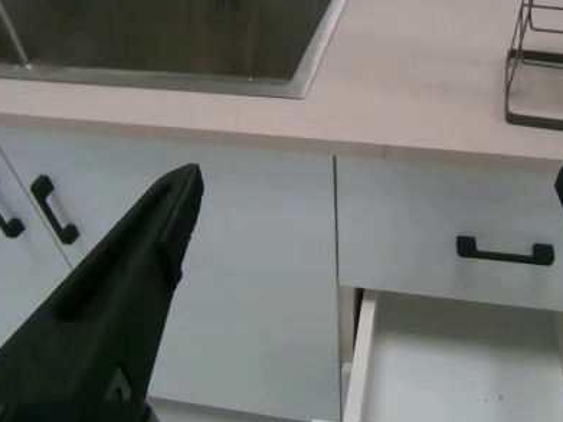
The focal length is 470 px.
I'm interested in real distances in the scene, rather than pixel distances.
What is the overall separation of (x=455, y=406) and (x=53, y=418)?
68.8 centimetres

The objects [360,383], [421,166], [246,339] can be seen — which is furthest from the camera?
[246,339]

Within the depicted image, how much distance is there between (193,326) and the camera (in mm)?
750

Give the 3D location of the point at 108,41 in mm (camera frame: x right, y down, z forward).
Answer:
(-327, -327, 959)

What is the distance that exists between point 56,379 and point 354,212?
1.481 ft

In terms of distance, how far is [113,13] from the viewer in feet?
3.015

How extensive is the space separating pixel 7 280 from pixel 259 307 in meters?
0.403

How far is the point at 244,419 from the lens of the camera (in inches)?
38.63

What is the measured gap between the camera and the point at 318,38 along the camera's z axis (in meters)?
0.602

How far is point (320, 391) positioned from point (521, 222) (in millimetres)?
483

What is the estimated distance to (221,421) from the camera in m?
0.986

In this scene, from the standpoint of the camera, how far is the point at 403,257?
54.0cm

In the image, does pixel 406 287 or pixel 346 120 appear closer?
pixel 346 120

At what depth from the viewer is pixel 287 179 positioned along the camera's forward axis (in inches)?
19.68

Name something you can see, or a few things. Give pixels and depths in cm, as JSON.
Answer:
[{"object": "drawer", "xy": [481, 360], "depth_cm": 68.7}]

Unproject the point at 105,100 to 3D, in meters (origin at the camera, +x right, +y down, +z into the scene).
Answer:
(-0.181, -0.116, 0.523)

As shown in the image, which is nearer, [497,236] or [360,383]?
[497,236]

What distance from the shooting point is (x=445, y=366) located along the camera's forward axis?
2.257ft
